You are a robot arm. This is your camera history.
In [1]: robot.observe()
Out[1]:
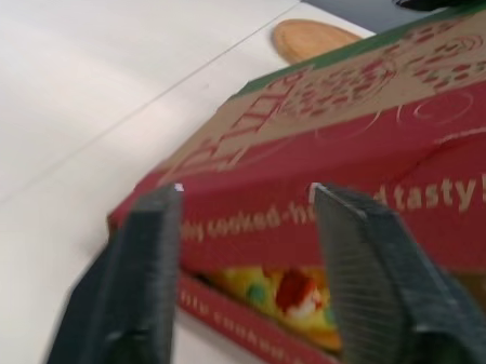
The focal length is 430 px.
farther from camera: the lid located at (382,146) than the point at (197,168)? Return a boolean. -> false
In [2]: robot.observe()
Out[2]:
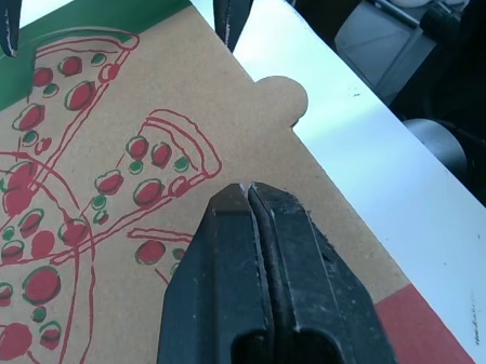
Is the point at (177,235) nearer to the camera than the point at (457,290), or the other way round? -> the point at (177,235)
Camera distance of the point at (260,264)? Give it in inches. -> 2.7 in
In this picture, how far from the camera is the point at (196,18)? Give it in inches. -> 5.8 in
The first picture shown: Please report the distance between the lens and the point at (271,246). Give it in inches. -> 8.1 in
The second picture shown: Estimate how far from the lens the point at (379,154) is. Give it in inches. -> 8.1 in
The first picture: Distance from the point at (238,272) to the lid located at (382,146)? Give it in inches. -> 4.6 in
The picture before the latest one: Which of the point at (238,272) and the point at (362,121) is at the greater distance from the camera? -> the point at (238,272)
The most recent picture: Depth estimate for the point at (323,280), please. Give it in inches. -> 2.7 in
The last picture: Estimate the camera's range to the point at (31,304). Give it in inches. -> 4.3 in
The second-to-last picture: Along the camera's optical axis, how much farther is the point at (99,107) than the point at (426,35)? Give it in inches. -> 4.0 in
